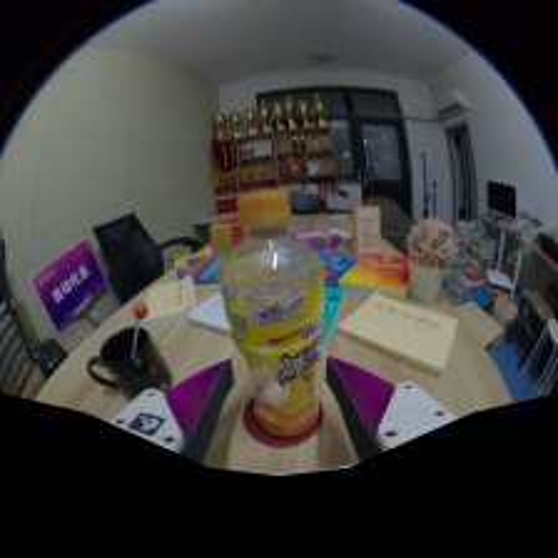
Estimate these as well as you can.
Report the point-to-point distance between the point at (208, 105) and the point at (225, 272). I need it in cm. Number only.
375.2
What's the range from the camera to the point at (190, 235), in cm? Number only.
256.6
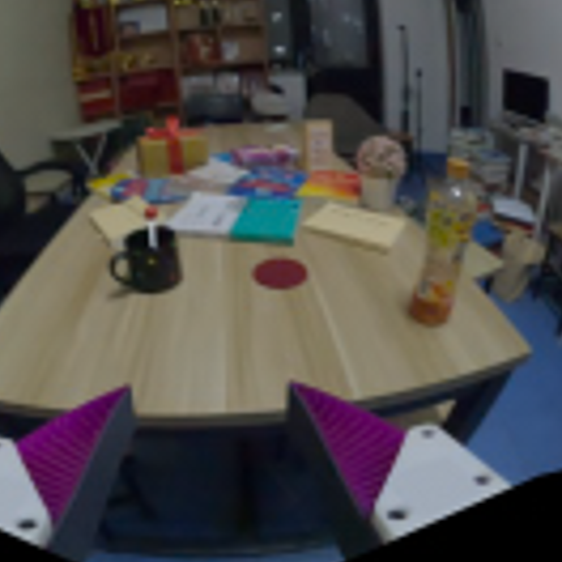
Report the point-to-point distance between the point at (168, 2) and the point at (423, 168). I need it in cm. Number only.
301.5
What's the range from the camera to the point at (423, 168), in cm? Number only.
360.9
